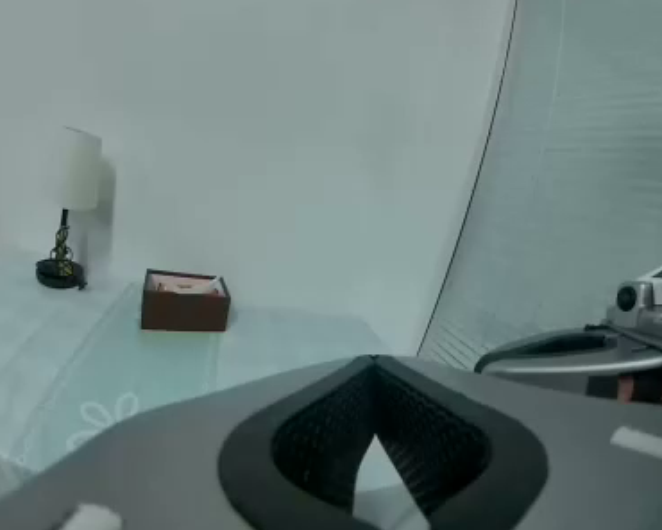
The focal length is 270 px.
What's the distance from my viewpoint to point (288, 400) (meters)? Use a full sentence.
Point (288, 400) appears at a camera distance of 0.077 m.
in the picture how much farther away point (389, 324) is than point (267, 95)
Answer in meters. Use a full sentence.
Measured from the camera, point (389, 324) sits behind point (267, 95) by 0.192 m.
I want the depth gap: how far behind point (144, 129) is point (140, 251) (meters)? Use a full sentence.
Along the optical axis, point (140, 251) is offset behind point (144, 129) by 0.102 m.
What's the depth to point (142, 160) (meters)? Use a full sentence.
The depth at point (142, 160) is 0.654 m.
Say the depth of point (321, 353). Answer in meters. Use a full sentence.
The distance from the camera to point (321, 353) is 0.706 m.
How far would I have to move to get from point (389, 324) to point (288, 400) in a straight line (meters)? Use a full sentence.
Taking depth into account, point (389, 324) and point (288, 400) are 0.837 m apart.
